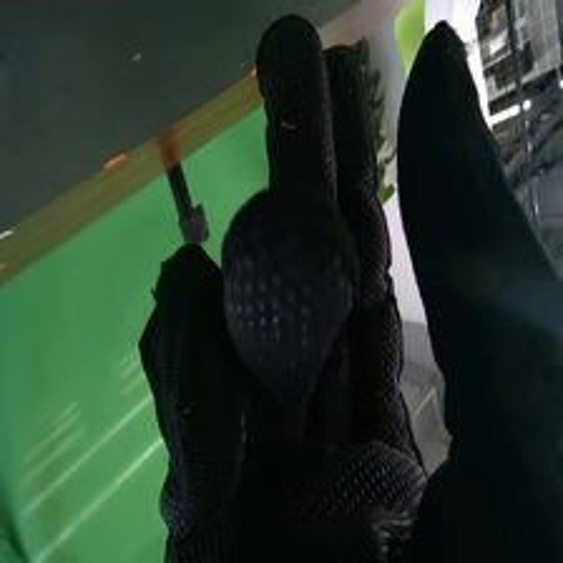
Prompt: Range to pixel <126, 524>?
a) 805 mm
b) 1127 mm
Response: b)

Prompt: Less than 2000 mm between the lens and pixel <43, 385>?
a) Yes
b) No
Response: a)

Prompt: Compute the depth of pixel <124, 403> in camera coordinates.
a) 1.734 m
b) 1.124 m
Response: b)

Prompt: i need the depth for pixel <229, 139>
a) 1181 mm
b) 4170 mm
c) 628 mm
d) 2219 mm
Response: a)

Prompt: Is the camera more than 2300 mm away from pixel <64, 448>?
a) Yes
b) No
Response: b)

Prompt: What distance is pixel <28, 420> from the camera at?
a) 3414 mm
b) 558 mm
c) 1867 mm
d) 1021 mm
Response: d)

